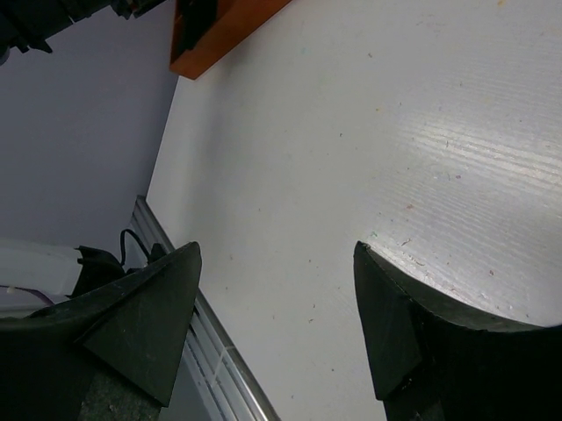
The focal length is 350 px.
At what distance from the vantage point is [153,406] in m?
0.098

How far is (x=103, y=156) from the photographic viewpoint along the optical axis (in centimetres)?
72.2

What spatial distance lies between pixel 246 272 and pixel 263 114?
20.0 cm

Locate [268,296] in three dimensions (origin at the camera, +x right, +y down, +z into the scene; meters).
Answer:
(-0.022, 0.099, 0.386)

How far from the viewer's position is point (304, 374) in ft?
1.076

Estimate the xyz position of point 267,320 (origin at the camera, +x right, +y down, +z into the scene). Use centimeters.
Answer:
(-2.3, 12.4, 38.1)

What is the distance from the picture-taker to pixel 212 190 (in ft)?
1.720

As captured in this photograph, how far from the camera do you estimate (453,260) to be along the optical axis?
9.16 inches

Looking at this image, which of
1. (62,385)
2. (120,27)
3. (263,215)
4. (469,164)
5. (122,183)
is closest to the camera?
(62,385)

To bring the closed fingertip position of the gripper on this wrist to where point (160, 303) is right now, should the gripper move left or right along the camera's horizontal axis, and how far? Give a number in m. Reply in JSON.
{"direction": "left", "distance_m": 0.033}

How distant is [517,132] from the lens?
212 millimetres

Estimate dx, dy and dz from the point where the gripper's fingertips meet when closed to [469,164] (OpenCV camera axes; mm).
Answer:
(128, -48, 83)

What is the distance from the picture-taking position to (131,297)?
0.086 meters

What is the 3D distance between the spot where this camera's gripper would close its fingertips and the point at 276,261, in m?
0.237

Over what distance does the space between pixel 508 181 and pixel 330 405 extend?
0.755 feet

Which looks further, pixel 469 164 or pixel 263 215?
pixel 263 215

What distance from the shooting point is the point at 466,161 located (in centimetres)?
23.4

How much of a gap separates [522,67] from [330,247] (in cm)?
19.8

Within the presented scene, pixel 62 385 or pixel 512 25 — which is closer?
pixel 62 385

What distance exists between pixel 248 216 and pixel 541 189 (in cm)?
30.9

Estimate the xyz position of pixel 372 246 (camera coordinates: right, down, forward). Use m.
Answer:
(0.070, 0.032, 0.286)

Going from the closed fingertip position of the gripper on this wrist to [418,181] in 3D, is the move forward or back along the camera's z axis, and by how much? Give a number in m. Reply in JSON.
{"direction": "forward", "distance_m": 0.112}

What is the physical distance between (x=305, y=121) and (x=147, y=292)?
30.8cm

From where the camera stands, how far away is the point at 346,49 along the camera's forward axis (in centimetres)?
33.7

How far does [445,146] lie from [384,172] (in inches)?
2.11

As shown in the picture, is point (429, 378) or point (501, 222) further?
point (501, 222)

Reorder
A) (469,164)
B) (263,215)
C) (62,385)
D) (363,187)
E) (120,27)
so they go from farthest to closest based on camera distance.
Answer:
(120,27), (263,215), (363,187), (469,164), (62,385)
